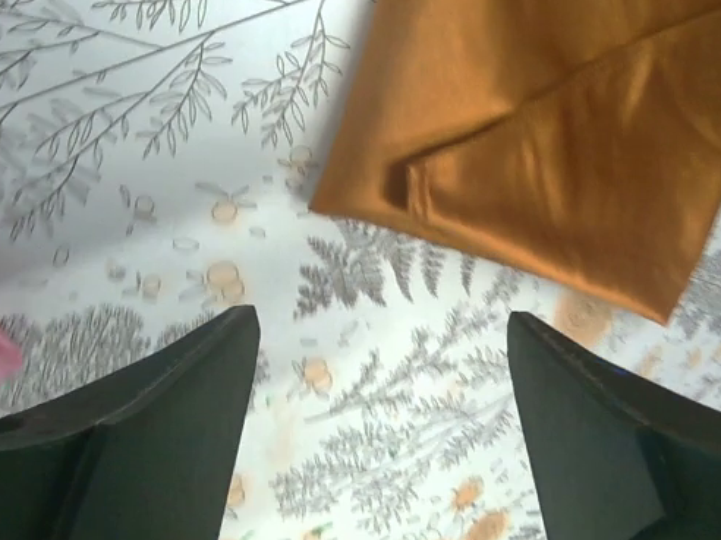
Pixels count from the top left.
Say which is nearer to the lens: the point at (378,353) or the point at (49,460).
The point at (49,460)
What's the z-distance of the point at (283,392) from the camera?
243 millimetres
Find the depth of the point at (456,498).
314 millimetres
